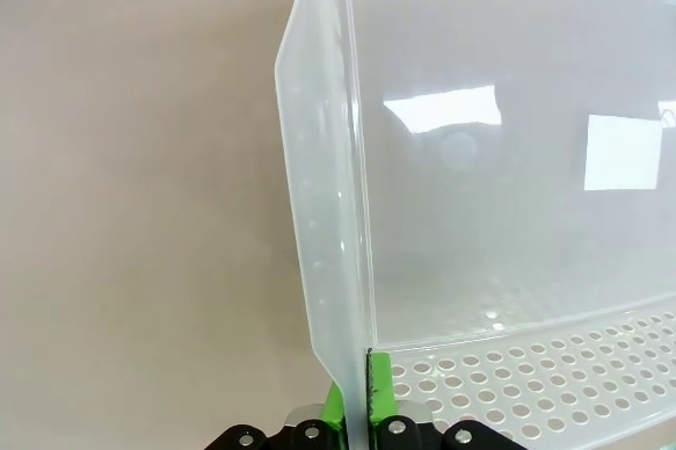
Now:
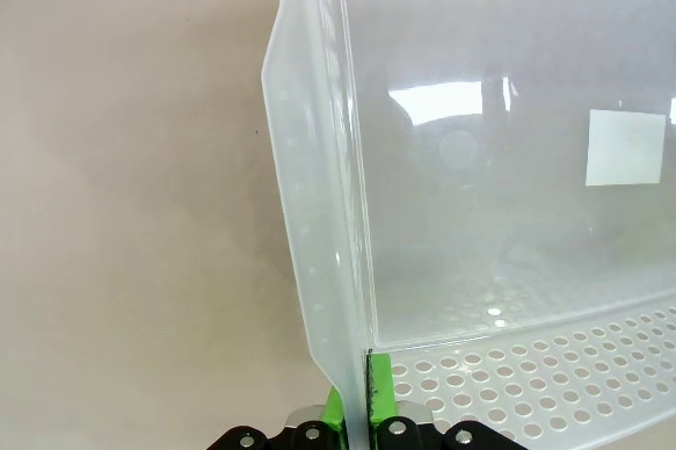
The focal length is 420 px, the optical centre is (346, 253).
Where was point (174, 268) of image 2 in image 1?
[202, 236]
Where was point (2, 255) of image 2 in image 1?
[27, 231]
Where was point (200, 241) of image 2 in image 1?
[228, 209]
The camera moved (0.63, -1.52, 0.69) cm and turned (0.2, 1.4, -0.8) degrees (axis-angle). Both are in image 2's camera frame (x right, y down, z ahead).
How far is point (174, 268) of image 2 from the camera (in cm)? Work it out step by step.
In image 1: (202, 236)
Lens distortion: too large to triangulate
Depth ~ 18.1 cm
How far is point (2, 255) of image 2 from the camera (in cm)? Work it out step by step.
In image 1: (27, 231)
Lens distortion: too large to triangulate
Depth ~ 17.4 cm
